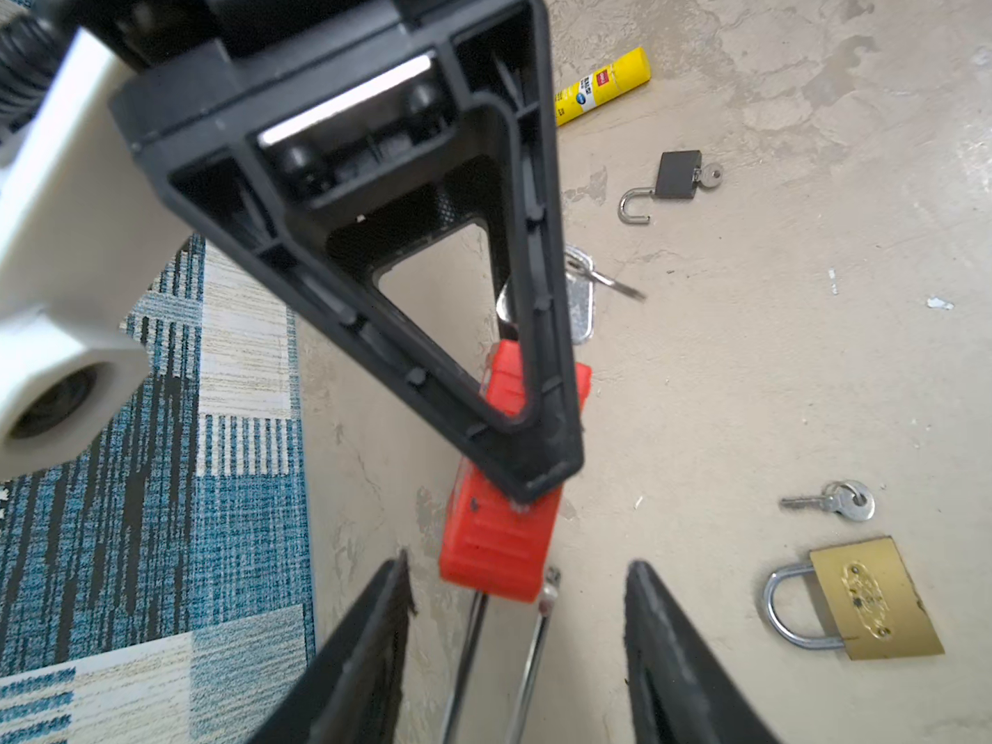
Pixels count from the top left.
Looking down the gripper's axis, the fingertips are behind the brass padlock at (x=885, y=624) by 7.7 cm.
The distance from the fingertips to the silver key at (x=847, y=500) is 24.8 cm.
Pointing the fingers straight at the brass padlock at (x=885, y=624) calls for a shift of 18.1 cm right and 13.8 cm down.
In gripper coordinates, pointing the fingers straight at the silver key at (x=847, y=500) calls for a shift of 18.4 cm right and 11.0 cm down.
